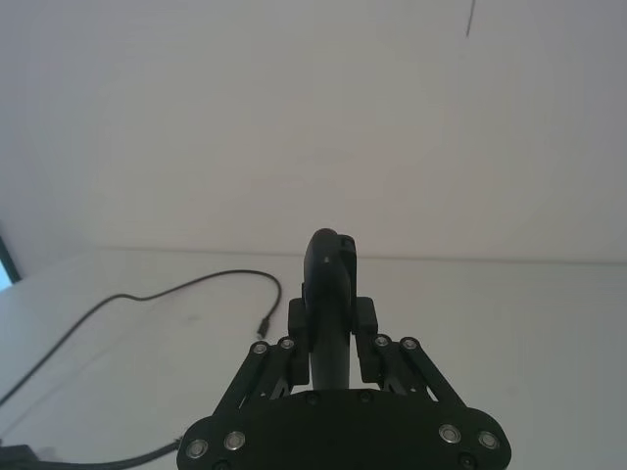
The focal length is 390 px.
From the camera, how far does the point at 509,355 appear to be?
0.457 m

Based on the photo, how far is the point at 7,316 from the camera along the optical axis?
0.630 metres

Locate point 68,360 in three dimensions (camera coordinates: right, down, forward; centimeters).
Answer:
(-33.7, 17.2, 52.0)

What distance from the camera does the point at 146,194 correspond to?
76.5cm

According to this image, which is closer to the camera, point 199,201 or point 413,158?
point 413,158

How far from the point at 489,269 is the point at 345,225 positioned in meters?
0.247

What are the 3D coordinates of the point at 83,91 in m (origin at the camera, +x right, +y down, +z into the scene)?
(-0.417, -0.259, 0.686)

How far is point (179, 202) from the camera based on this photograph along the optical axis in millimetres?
754

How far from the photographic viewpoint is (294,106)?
602mm

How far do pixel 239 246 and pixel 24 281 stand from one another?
1.366ft

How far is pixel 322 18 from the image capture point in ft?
1.743

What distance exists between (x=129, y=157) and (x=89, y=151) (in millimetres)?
91

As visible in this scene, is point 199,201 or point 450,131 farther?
point 199,201

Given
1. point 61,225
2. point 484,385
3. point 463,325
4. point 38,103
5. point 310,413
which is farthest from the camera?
point 61,225

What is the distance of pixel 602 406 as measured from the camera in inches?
15.34

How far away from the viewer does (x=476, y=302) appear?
547 mm

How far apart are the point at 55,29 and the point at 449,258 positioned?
775 millimetres

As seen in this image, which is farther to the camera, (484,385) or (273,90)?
(273,90)

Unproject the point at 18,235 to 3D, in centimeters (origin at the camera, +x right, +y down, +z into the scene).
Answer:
(-72.2, 0.1, 92.5)

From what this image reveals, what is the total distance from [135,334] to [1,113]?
0.561 metres

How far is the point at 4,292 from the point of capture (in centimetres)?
70.6

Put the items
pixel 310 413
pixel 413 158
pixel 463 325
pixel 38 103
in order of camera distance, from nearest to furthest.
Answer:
pixel 310 413, pixel 463 325, pixel 413 158, pixel 38 103

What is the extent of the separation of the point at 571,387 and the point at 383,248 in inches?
13.60
